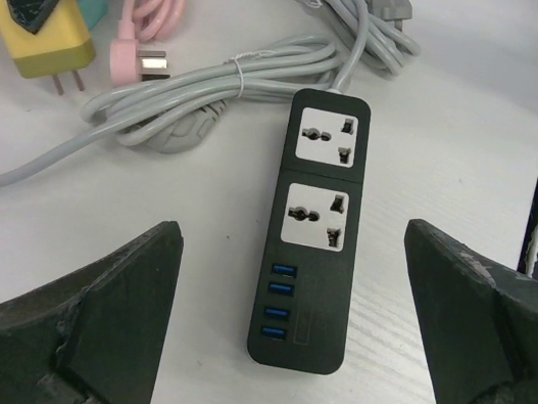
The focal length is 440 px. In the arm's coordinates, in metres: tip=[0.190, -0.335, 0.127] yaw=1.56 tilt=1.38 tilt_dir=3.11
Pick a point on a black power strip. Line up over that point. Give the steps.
Black power strip: at (296, 341)
Where the gripper would land: (278, 291)
Offset right in the image ≈ 0.009 m
Offset up in the image ≈ -0.024 m
Image right, in the arm's axes = (cos(yaw), sin(yaw)) = (cos(1.56), sin(1.56)) = (0.011, 1.000)
Image up, in the arm's axes = (-sin(yaw), cos(yaw)) = (-1.000, 0.011)
Move = offset right × image right + offset up × image up = 0.009 × (0.011, 1.000) + (-0.024) × (-1.000, 0.011) = (0.024, 0.009) m
Goal = tip + move = (0.190, -0.335) + (0.024, 0.009) = (0.214, -0.326) m
Distance to move = √(0.024² + 0.009²) = 0.026 m
Lined up before moving (within 0.02 m)? 0.026 ≥ 0.02, so no
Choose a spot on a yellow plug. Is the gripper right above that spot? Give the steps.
Yellow plug: at (49, 52)
Where the gripper would land: (278, 291)
Offset right in the image ≈ -0.134 m
Offset up in the image ≈ 0.127 m
Image right, in the arm's axes = (cos(yaw), sin(yaw)) = (cos(1.56), sin(1.56)) = (0.011, 1.000)
Image up, in the arm's axes = (-sin(yaw), cos(yaw)) = (-1.000, 0.011)
Move = offset right × image right + offset up × image up = -0.134 × (0.011, 1.000) + 0.127 × (-1.000, 0.011) = (-0.128, -0.133) m
Goal = tip + move = (0.190, -0.335) + (-0.128, -0.133) = (0.062, -0.468) m
Distance to move = √((-0.128)² + (-0.133)²) = 0.185 m
Lined up (within 0.02 m)? 0.185 ≥ 0.02, so no
